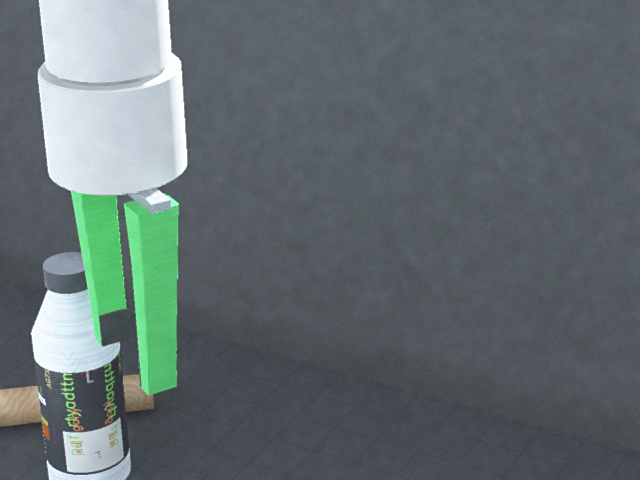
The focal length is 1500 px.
1. What distance separates the bottle at (x=78, y=381) from the spot at pixel (x=557, y=333)?
33.7 cm
2. Tell me the distance between the camera and the spot at pixel (x=67, y=135).
75.3 cm
3. Do you think the spot at pixel (x=102, y=166) or the spot at pixel (x=636, y=442) is closer to the camera?
The spot at pixel (x=102, y=166)
